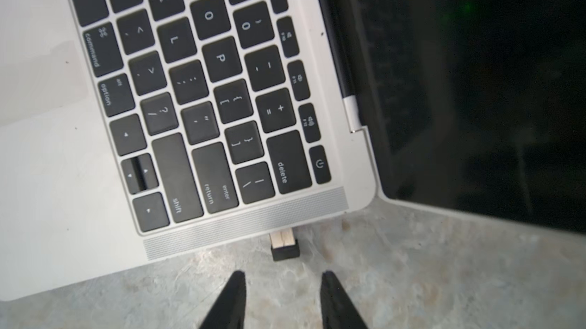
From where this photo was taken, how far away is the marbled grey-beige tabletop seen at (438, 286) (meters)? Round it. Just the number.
0.12
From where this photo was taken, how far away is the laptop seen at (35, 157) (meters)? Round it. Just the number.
0.12
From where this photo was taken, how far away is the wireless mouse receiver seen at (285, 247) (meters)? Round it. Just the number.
0.12
